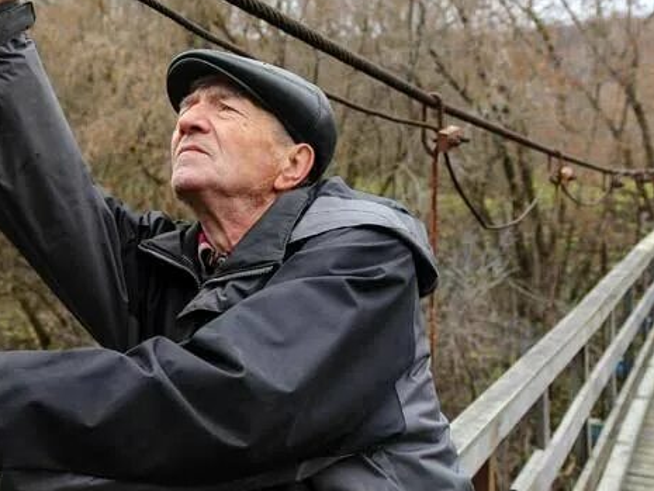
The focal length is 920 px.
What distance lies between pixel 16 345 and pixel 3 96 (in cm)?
999

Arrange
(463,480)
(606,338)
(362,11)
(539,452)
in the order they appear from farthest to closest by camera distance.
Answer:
(362,11)
(606,338)
(539,452)
(463,480)

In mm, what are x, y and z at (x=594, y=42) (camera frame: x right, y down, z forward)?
(4073, -3155, 14834)

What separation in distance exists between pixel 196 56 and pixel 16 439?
728 millimetres

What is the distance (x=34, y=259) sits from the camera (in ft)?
4.46

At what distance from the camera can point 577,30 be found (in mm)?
14638

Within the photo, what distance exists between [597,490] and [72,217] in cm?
358

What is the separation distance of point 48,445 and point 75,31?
29.6ft

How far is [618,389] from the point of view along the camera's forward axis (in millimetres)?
5667

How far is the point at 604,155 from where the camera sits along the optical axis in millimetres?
15261

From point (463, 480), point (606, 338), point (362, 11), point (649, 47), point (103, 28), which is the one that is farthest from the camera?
point (649, 47)

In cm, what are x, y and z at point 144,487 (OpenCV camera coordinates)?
(-20, 26, 98)

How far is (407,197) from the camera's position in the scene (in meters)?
10.9

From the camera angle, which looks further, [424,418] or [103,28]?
[103,28]

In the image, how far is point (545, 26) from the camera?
1355 centimetres

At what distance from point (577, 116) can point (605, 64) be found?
3.77ft

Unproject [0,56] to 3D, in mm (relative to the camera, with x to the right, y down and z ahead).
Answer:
(-452, -261, 1212)

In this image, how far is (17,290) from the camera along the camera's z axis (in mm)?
10018

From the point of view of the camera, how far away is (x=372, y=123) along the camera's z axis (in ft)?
35.7

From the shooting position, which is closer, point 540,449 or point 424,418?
point 424,418

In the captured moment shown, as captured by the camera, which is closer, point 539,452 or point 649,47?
point 539,452

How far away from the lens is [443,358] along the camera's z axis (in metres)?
10.0

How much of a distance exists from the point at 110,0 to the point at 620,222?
9.89 meters
